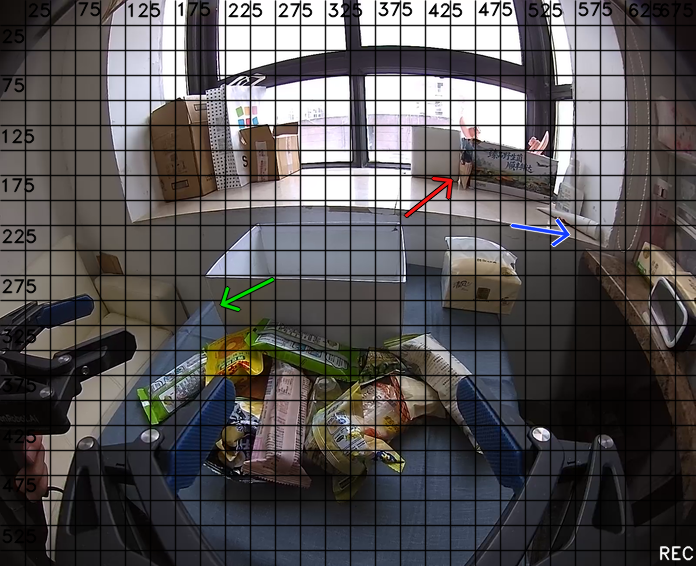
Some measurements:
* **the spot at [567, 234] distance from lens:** 17.2 inches
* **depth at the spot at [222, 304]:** 15.0 inches
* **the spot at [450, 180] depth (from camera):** 29.9 inches
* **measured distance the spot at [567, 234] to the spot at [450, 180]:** 17.1 inches
